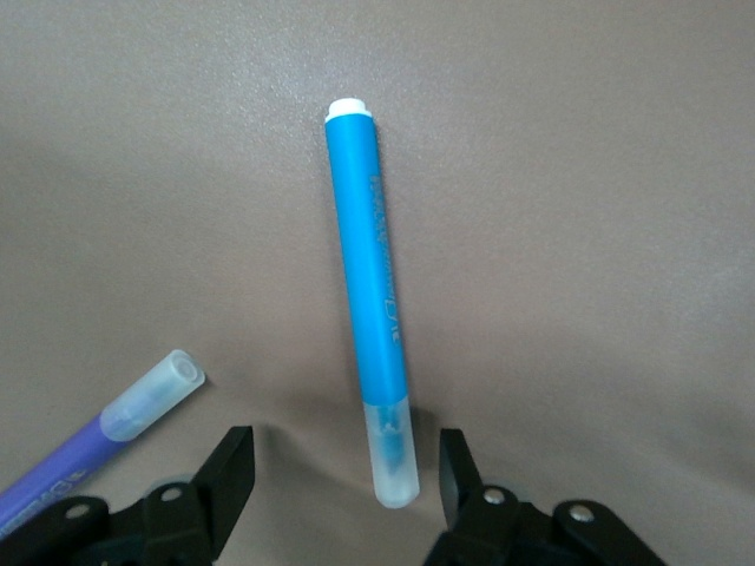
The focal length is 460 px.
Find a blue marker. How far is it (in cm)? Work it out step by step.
Location: (349, 126)
Endpoints: (346, 100), (401, 506)
Apparent size = sqrt((401 - 346)**2 + (506 - 100)**2) = 410 px
Real size ~ 13.3 cm
Depth = focal length * real size / apparent size = 460 * 13.3 / 410 = 14.9 cm
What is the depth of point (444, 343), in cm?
15.6
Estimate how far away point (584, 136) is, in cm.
14.7
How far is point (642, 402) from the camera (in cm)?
15.3
